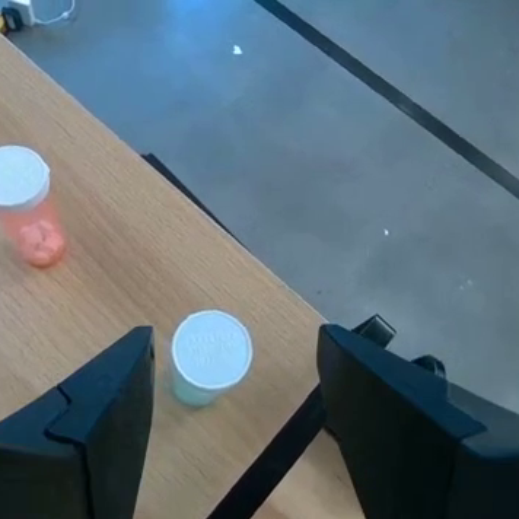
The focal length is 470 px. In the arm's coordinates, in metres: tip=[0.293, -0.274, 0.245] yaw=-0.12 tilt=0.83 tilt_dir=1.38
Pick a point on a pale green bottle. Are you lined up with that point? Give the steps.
Pale green bottle: pixel (209, 357)
Where the gripper would land if lowered straight down: (221, 386)
Offset right in the picture ≈ -0.004 m
Offset up in the picture ≈ 0.009 m
Picture right, in the arm's axes = (cos(yaw), sin(yaw)) = (cos(-0.12), sin(-0.12)) = (0.993, -0.120)
Picture up, in the arm's axes = (-sin(yaw), cos(yaw)) = (0.120, 0.993)
Move = offset right * picture right + offset up * picture up = -0.004 * (0.993, -0.120) + 0.009 * (0.120, 0.993) = (-0.003, 0.009) m
New position = tip + move = (0.293, -0.274) + (-0.003, 0.009) = (0.290, -0.265) m
Distance to move = sqrt((-0.003)^2 + 0.009^2) = 0.009 m
Lined up (within 0.02 m)? 0.009 < 0.02, so yes
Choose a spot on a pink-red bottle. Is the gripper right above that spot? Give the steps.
Pink-red bottle: pixel (21, 204)
Where the gripper would land if lowered straight down: (221, 386)
Offset right in the picture ≈ -0.072 m
Offset up in the picture ≈ 0.062 m
Picture right, in the arm's axes = (cos(yaw), sin(yaw)) = (cos(-0.12), sin(-0.12)) = (0.993, -0.120)
Picture up, in the arm's axes = (-sin(yaw), cos(yaw)) = (0.120, 0.993)
Move = offset right * picture right + offset up * picture up = -0.072 * (0.993, -0.120) + 0.062 * (0.120, 0.993) = (-0.064, 0.070) m
New position = tip + move = (0.293, -0.274) + (-0.064, 0.070) = (0.229, -0.204) m
Distance to move = sqrt((-0.064)^2 + 0.070^2) = 0.095 m
Lined up (within 0.02 m)? 0.095 >= 0.02, so no
